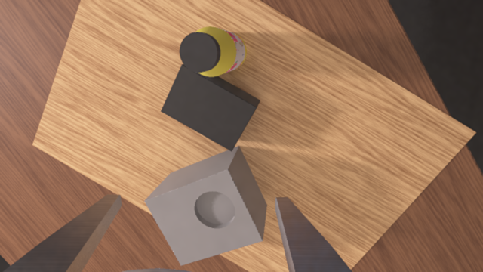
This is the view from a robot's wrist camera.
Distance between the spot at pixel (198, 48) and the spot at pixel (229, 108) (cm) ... 10 centimeters
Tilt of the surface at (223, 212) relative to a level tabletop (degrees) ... 0 degrees
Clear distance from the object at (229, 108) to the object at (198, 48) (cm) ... 1 centimeter
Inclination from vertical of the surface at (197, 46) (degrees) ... 90 degrees
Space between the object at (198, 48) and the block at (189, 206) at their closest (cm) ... 10 centimeters
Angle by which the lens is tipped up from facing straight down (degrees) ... 18 degrees
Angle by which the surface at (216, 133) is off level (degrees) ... 0 degrees
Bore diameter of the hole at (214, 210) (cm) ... 5 centimeters
